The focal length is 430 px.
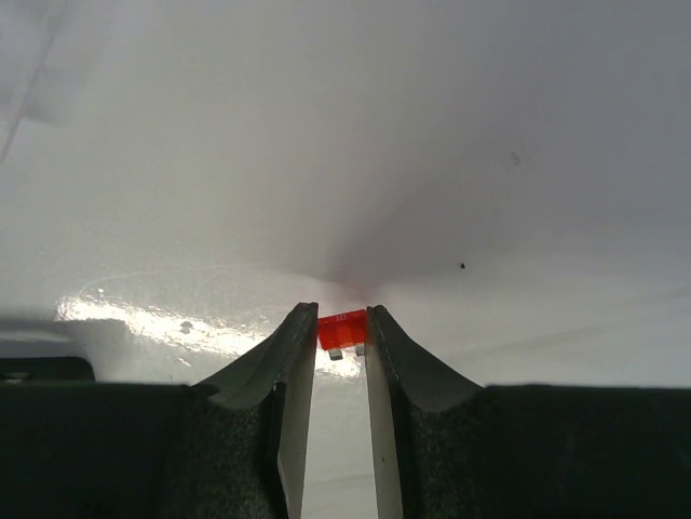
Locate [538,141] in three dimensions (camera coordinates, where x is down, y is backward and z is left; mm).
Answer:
(-42, -147, -66)

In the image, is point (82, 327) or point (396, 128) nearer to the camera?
point (396, 128)

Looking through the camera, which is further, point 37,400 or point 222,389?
point 222,389

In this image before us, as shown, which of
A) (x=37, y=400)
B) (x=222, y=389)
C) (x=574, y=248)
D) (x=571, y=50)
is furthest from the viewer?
(x=574, y=248)

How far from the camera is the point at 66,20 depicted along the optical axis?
13.4 centimetres

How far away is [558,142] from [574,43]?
1.22 inches

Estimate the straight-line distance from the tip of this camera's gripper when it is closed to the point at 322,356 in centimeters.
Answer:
3.3

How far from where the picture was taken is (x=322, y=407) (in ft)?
0.599

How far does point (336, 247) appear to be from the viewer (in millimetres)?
159

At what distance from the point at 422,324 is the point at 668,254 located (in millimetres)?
98

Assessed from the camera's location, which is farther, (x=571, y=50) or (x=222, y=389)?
(x=571, y=50)

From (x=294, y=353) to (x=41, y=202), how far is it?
0.400ft

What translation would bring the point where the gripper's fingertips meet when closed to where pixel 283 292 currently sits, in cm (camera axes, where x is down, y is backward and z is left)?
(-0.6, -1.6, 2.0)

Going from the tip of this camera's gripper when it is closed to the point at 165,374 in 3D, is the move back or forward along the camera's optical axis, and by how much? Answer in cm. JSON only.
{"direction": "forward", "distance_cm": 2.8}

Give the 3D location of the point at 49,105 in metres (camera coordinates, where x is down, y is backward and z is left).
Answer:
(-0.053, -0.142, 0.102)

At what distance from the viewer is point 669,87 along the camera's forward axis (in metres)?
0.141

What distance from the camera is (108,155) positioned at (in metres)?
0.148

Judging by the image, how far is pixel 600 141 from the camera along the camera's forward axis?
0.146 m

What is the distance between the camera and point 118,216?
6.09 inches

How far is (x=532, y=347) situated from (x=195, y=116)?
6.14 inches

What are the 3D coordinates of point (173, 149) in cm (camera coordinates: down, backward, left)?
(-3.9, -14.7, 6.1)

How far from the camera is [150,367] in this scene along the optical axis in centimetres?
17.6

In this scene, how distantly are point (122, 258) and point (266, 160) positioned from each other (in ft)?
0.221

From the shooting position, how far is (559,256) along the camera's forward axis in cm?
16.1

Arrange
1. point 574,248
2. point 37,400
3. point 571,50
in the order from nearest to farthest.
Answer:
point 37,400 → point 571,50 → point 574,248

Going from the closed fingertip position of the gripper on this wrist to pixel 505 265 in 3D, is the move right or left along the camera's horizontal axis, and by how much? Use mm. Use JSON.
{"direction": "right", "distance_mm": 66}

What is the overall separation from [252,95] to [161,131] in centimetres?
3.4
